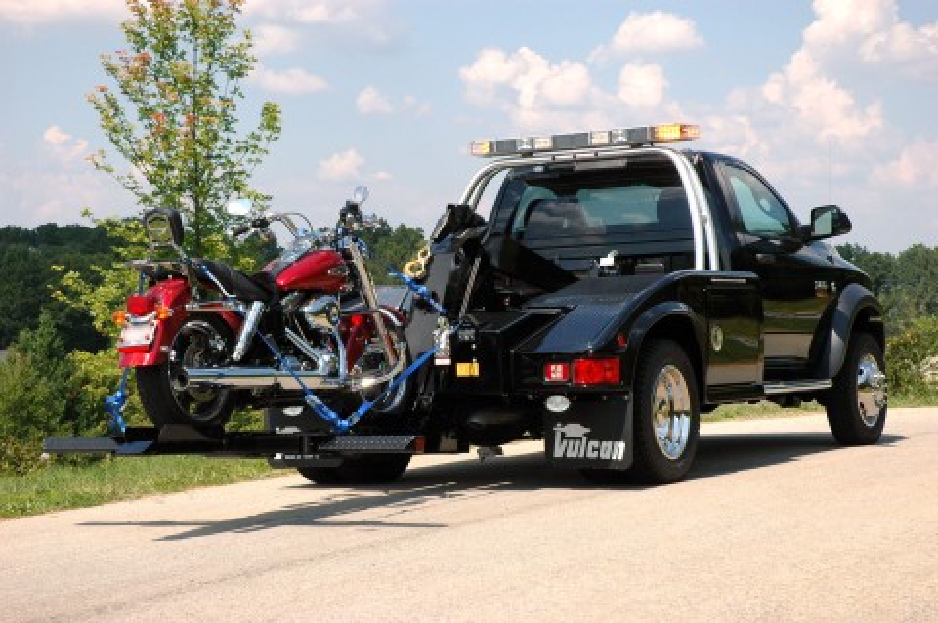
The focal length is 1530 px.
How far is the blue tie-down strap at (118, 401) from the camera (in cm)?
803.9
